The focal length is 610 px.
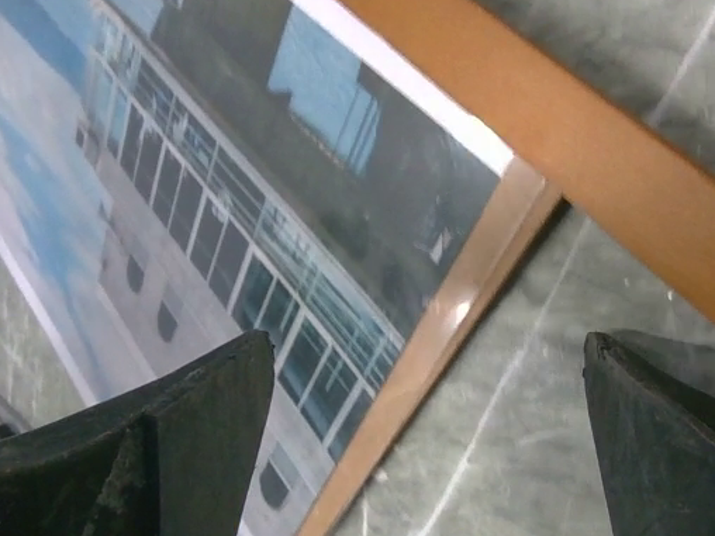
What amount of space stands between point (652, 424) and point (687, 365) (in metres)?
0.047

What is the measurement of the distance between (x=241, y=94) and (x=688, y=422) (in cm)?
19.4

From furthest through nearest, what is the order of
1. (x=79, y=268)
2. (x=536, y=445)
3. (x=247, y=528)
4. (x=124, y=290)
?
(x=79, y=268) > (x=124, y=290) > (x=247, y=528) > (x=536, y=445)

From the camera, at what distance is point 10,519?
67mm

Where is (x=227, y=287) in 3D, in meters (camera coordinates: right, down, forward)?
(-0.052, 0.008, 0.259)

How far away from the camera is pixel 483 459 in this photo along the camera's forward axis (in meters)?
0.178

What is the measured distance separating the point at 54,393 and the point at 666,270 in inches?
17.29

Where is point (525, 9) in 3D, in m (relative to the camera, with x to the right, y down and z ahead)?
(0.042, -0.064, 0.147)

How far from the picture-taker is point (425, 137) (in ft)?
0.557

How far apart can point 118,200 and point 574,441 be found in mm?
254

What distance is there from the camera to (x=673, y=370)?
132mm

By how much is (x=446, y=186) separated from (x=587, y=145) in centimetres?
4.7

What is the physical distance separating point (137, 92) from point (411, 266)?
6.90 inches

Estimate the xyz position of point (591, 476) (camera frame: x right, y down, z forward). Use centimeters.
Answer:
(6.1, 5.4, 15.1)

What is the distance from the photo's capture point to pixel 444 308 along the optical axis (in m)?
0.174

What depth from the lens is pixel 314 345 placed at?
0.222 meters

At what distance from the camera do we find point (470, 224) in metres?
0.163

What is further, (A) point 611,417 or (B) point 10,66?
(B) point 10,66

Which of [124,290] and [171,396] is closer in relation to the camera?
[171,396]

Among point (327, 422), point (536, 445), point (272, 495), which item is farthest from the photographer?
point (272, 495)

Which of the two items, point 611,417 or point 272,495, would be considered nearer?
point 611,417

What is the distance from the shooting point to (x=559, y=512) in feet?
0.527

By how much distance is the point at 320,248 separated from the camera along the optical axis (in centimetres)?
21.2
